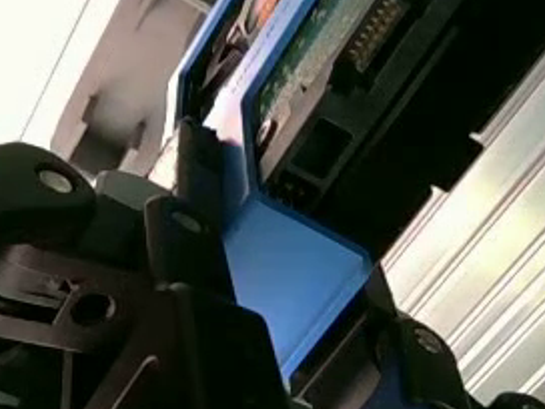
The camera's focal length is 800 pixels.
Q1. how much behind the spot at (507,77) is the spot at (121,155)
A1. About 36.8cm

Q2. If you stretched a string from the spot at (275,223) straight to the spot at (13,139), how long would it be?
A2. About 41.1cm

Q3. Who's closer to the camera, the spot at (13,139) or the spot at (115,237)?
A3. The spot at (115,237)

